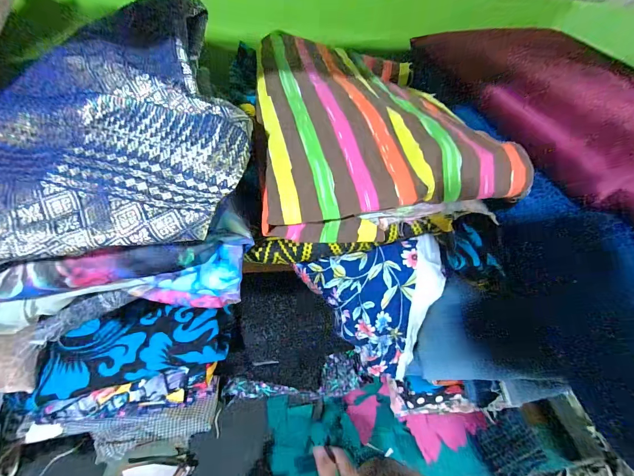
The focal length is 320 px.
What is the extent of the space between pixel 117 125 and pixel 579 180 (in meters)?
0.336

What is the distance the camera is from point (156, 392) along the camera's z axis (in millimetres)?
321

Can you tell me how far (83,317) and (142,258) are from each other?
9.4cm

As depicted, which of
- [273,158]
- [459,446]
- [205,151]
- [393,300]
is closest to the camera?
[205,151]

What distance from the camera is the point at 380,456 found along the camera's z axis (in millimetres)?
610

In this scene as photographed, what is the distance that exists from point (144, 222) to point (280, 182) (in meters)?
0.084

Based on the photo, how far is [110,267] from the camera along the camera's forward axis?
7.82 inches

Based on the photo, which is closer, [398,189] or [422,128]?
[398,189]

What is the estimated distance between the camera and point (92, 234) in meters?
0.161

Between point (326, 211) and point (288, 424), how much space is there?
0.577m

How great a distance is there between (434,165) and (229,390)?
35.8 cm

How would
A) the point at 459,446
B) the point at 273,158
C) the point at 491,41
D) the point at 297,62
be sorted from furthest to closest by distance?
the point at 459,446
the point at 491,41
the point at 297,62
the point at 273,158

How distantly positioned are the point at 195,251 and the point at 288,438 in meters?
0.568

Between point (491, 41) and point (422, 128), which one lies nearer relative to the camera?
point (422, 128)

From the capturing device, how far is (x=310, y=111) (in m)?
0.243

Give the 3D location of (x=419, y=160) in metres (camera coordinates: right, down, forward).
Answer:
(0.068, -0.051, 0.213)

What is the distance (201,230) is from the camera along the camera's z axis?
0.165 m

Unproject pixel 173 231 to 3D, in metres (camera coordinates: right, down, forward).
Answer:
(-0.072, -0.003, 0.162)

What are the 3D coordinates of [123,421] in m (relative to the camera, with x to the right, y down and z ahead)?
(-0.215, 0.204, 0.357)

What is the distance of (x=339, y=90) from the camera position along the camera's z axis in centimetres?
26.5

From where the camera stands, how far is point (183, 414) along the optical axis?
0.371 metres

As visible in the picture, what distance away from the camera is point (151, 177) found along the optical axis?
0.570ft

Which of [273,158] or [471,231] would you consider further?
[471,231]
